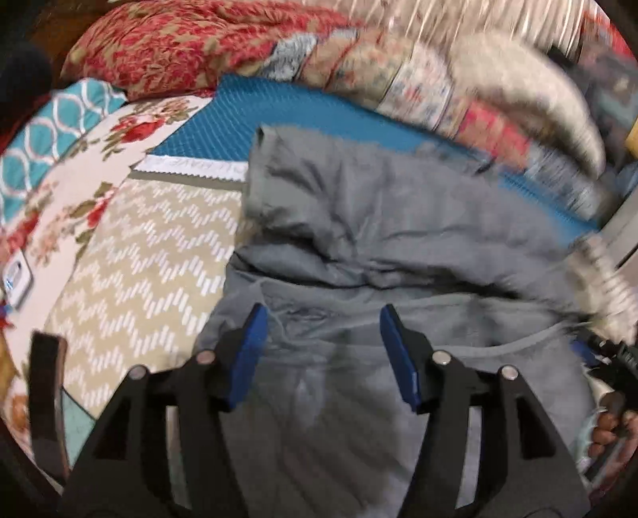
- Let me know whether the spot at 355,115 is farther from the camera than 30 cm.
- yes
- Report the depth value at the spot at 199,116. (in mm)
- 367 mm
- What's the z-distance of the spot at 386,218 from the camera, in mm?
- 199 mm
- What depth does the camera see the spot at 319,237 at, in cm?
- 17.7 cm
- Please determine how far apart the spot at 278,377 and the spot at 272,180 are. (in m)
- 0.141 m
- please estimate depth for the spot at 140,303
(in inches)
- 6.2 in
